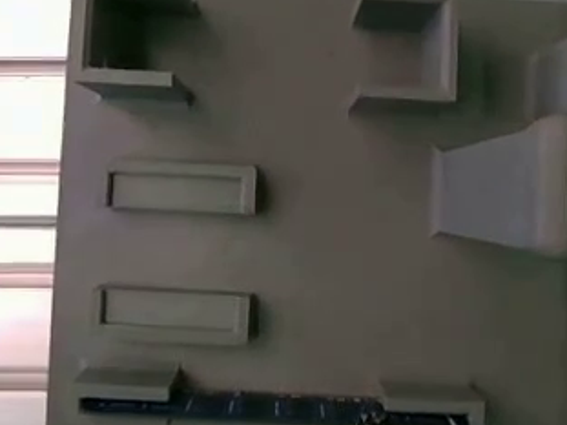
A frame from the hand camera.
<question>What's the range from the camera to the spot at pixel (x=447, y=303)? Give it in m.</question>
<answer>0.274 metres</answer>
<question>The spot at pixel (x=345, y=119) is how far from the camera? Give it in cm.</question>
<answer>27.1 centimetres</answer>
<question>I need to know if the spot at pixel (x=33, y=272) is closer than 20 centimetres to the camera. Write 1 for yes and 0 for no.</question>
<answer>0</answer>
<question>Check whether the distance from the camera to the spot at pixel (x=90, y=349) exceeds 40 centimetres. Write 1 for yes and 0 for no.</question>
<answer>0</answer>
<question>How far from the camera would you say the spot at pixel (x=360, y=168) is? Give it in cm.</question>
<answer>27.2 centimetres</answer>
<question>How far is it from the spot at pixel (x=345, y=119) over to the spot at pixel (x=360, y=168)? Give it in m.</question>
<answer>0.019 metres</answer>
